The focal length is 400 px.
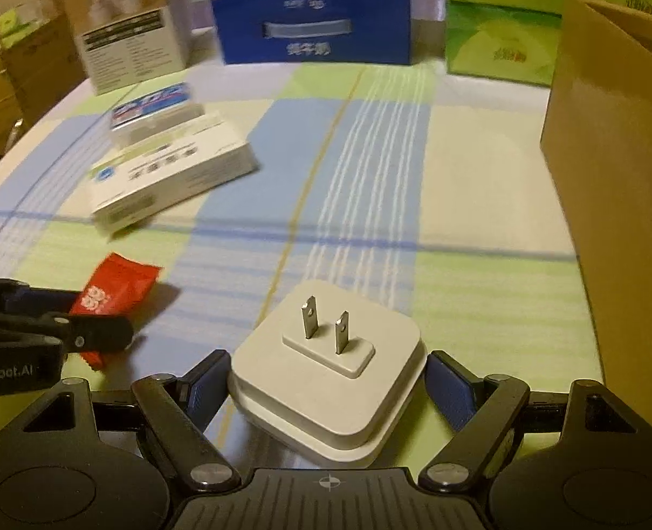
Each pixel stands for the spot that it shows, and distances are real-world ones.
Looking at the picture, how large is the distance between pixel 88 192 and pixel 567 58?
1.237 feet

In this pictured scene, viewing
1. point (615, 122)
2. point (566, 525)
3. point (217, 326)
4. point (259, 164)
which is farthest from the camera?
point (259, 164)

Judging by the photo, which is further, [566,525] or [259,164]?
[259,164]

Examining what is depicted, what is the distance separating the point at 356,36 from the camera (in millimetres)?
375

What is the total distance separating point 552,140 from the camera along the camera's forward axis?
245 mm

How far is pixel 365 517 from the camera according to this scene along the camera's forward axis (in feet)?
0.157

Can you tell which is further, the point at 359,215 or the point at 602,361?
the point at 359,215

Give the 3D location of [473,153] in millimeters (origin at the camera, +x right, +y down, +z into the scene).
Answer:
(109, -83, 278)

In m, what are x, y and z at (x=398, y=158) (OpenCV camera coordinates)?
(0.052, -0.076, 0.280)

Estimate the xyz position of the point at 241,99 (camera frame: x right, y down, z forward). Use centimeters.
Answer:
(-8.3, -16.2, 36.8)

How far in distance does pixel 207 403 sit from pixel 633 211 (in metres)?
0.182

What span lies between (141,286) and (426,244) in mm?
160

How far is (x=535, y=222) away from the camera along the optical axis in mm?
228

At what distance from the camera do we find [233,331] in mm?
201

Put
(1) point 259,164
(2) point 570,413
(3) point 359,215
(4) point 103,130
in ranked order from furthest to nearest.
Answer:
(4) point 103,130 > (1) point 259,164 > (3) point 359,215 > (2) point 570,413

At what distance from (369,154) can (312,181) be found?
0.165 ft

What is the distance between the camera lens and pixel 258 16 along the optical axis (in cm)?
37.9

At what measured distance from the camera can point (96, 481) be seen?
4.8 centimetres

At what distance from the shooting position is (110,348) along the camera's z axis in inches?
6.69

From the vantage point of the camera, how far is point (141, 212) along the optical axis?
260 millimetres

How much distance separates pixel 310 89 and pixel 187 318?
259mm

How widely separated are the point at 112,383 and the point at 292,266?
118mm

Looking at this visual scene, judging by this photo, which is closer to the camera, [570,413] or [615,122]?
[570,413]
